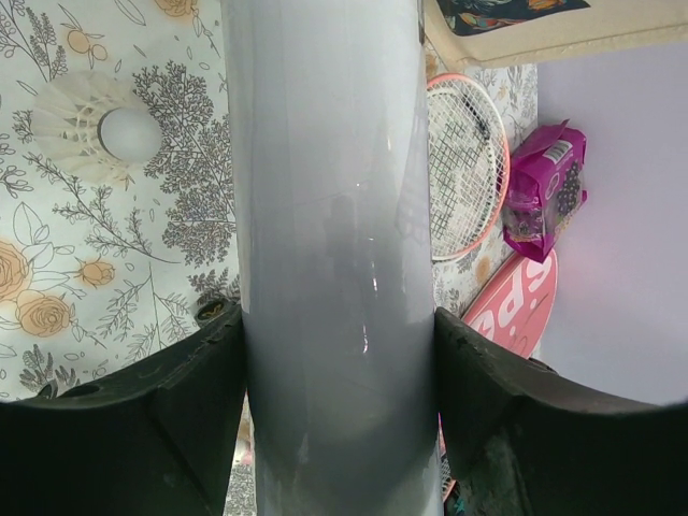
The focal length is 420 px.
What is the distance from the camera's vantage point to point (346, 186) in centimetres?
10.6

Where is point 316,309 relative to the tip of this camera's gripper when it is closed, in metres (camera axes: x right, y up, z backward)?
(-0.006, 0.007, 0.041)

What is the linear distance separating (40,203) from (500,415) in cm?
27.5

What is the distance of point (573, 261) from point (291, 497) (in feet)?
2.518

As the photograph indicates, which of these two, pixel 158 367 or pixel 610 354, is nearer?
pixel 158 367

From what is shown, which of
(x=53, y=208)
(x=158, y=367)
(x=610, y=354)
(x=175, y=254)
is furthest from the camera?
(x=610, y=354)

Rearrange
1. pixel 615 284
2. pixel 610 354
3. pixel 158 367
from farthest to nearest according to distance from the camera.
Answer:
1. pixel 610 354
2. pixel 615 284
3. pixel 158 367

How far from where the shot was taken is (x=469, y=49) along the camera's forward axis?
424 millimetres

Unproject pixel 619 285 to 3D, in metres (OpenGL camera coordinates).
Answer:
(0.468, -0.040, -0.709)

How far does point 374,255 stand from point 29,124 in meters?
0.235

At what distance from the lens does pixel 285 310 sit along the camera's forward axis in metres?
0.111

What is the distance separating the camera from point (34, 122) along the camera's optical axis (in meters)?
0.233

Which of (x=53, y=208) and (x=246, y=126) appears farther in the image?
(x=53, y=208)

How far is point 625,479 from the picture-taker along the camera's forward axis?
4.9 cm

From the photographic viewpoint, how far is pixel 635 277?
679 millimetres

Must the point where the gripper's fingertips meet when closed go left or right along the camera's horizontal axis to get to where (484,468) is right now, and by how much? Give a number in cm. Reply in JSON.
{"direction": "right", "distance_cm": 3.2}

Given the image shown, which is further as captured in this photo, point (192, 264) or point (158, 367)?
point (192, 264)

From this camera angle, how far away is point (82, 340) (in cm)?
28.1

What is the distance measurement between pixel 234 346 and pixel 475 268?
547 mm

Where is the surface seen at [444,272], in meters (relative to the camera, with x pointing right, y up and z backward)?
(0.134, -0.014, -0.567)

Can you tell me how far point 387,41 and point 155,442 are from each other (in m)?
0.106

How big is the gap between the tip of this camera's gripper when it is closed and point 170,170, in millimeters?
203

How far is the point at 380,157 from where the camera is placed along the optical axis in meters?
0.108

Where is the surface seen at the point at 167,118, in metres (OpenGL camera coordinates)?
(-0.120, 0.096, -0.280)

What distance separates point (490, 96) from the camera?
0.531 meters

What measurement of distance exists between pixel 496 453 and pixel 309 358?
0.050m

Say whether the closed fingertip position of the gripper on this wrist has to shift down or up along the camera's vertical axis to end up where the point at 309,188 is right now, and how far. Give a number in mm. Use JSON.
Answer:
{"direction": "up", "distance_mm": 38}
